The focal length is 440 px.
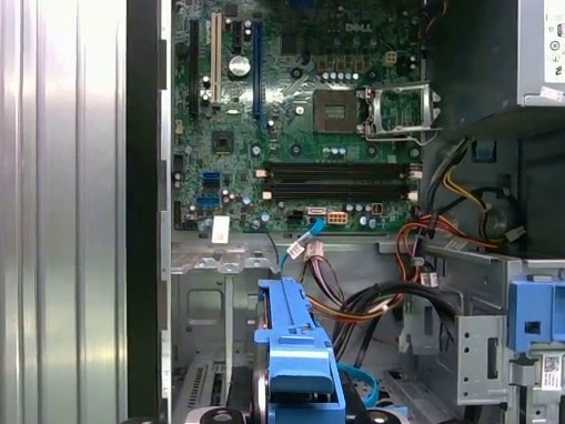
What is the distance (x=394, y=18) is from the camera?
0.439 m

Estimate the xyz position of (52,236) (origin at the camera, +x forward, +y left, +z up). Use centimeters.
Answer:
(42.8, 23.1, -2.5)

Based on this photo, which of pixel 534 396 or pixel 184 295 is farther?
pixel 184 295

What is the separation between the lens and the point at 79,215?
16.94 inches

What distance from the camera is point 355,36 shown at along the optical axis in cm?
43.4

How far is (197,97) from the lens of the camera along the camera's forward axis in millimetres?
419

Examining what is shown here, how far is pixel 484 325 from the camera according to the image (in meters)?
0.300

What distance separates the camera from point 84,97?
0.428 meters

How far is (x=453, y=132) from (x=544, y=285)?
168 mm

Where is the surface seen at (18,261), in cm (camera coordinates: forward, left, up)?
(42.5, 26.6, -5.0)

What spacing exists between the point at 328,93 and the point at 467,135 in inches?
5.43

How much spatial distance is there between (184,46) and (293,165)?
15.5cm

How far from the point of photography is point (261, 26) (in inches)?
16.61

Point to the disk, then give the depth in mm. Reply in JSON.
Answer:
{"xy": [300, 379], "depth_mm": 117}

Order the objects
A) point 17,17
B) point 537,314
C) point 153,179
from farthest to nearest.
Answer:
point 17,17 > point 537,314 > point 153,179

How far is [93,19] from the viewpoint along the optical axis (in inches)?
16.82

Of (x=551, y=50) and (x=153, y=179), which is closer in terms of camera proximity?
(x=153, y=179)

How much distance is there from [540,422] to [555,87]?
0.754ft
